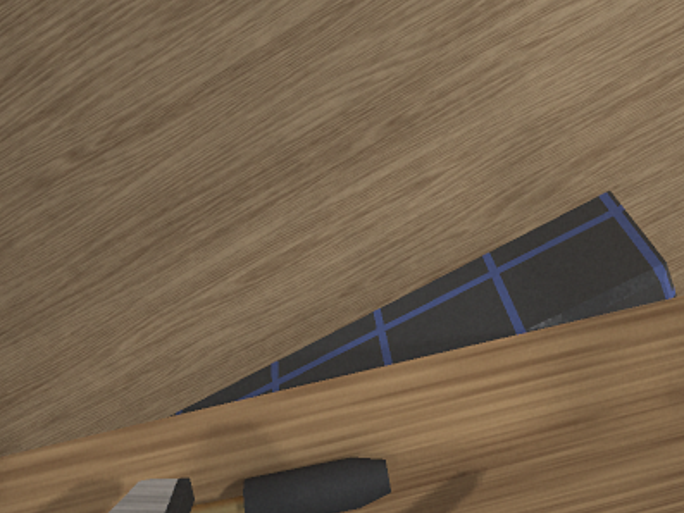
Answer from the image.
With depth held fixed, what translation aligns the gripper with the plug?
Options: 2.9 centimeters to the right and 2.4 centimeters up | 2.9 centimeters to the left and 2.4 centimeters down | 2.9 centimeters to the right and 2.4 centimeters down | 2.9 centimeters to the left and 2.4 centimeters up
2.9 centimeters to the left and 2.4 centimeters down
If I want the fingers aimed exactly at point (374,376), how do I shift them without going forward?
1.4 centimeters to the left and 0.2 centimeters up
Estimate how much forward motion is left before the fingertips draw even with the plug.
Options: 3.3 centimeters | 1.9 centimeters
1.9 centimeters
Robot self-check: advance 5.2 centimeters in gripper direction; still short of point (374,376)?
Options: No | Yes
No
